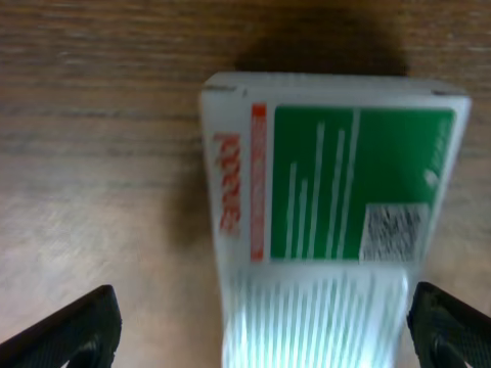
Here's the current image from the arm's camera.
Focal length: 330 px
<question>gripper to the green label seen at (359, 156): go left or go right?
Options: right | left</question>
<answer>right</answer>
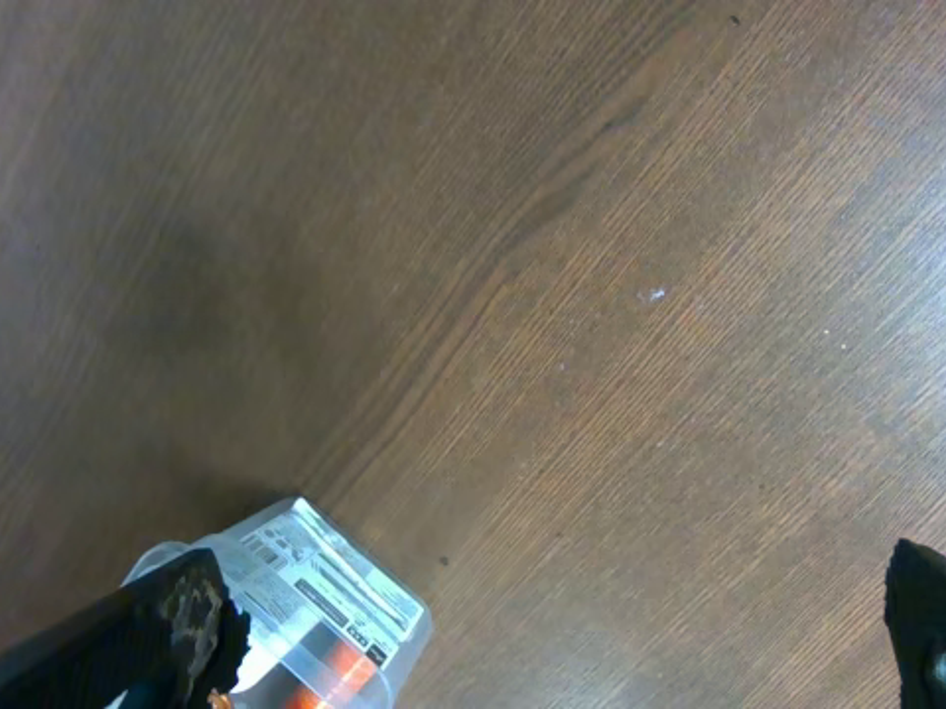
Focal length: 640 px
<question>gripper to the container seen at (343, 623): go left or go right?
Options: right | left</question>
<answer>left</answer>
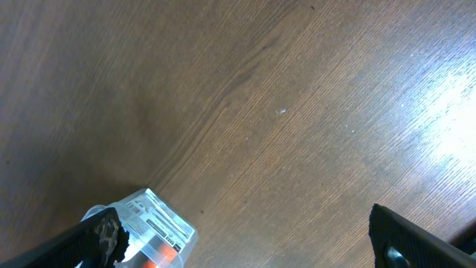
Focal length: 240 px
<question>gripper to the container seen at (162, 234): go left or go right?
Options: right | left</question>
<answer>left</answer>
